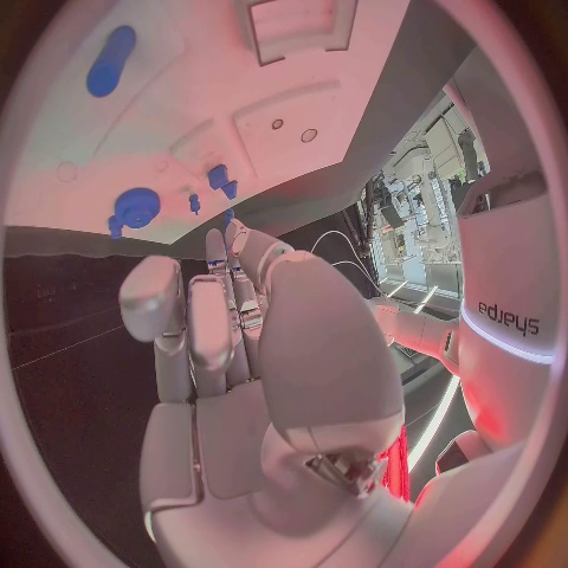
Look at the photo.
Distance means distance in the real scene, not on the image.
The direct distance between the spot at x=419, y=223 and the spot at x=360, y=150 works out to 3465 millimeters.
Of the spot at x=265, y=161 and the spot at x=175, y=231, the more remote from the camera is the spot at x=175, y=231.
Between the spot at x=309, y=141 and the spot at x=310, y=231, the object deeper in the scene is the spot at x=310, y=231.
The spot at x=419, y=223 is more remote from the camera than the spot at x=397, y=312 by 1959 millimeters.
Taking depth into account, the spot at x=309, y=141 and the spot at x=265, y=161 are 64 millimeters apart.
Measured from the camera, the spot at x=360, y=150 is 240 millimeters away.
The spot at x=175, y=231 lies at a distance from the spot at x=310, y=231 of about 556 millimeters.
